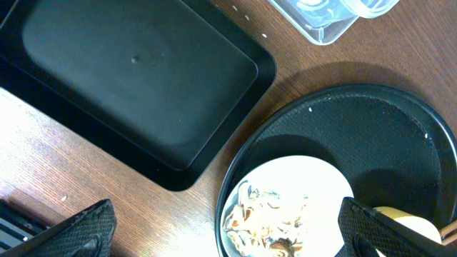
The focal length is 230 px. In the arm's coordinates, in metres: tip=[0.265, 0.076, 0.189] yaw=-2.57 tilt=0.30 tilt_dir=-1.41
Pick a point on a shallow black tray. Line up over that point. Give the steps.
Shallow black tray: at (151, 76)
Where the gripper would land: (209, 126)
Error right in the picture ≈ -0.068 m
Error up in the picture ≈ 0.061 m
Picture right, in the arm's axes = (cos(yaw), sin(yaw)) = (cos(-2.57), sin(-2.57)) = (-0.841, -0.541)
Picture up, in the arm's axes = (-sin(yaw), cos(yaw)) = (0.541, -0.841)
Move = error right * picture right + error up * picture up = -0.068 * (-0.841, -0.541) + 0.061 * (0.541, -0.841) = (0.090, -0.015) m
New position = tip + move = (0.265, 0.076) + (0.090, -0.015) = (0.355, 0.061) m
Length of the move = sqrt(0.090^2 + (-0.015)^2) = 0.091 m
Lined up before moving (within 0.02 m)? 0.091 >= 0.02, so no
